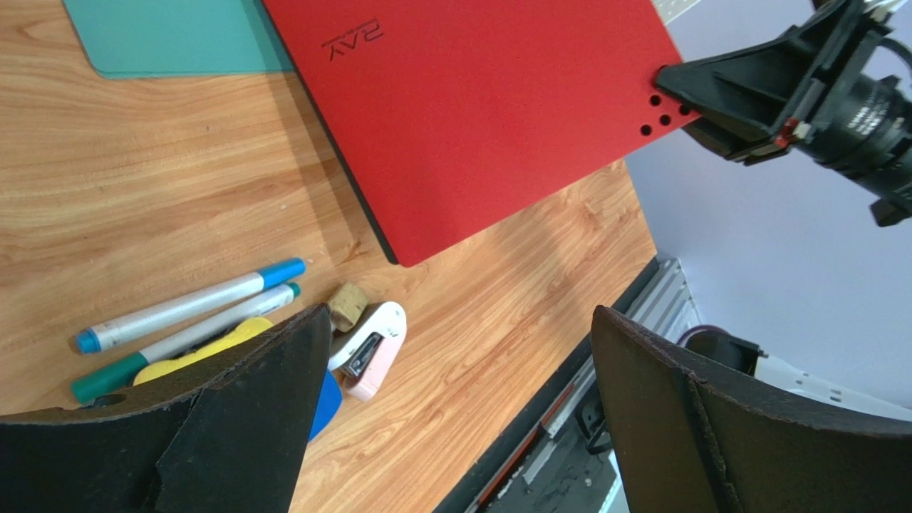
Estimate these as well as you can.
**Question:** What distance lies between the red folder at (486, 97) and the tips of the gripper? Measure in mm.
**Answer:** 212 mm.

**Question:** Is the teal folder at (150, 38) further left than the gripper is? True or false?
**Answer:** True.

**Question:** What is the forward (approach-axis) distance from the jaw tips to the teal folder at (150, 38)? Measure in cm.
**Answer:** 19.1 cm.

